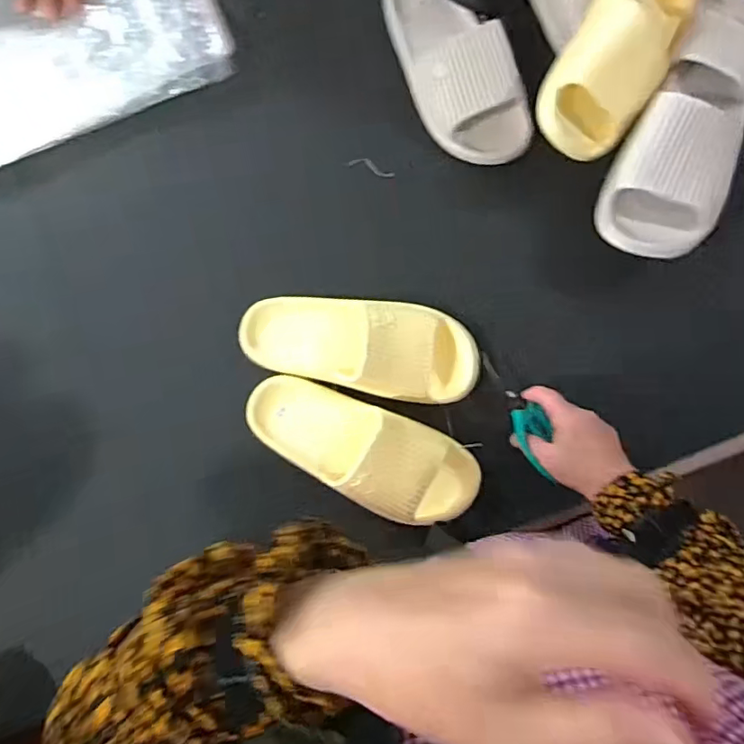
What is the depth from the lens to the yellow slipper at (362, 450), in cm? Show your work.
Edge pixels: (245, 407), (475, 499)
Real span across the line of sight ~ 27.1 cm
Apparent span = sqrt((475 - 245)**2 + (499 - 407)**2) = 248 px
Focal length ~ 530 px
Distance from the camera = focal length * real span / apparent span = 530 * 27.1 / 248 = 57.9 cm
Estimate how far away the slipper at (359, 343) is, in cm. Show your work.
Edge pixels: (239, 324), (480, 365)
Real span across the line of sight ~ 27.4 cm
Apparent span = sqrt((480 - 239)**2 + (365 - 324)**2) = 244 px
Distance from the camera = focal length * real span / apparent span = 530 * 27.4 / 244 = 59.5 cm
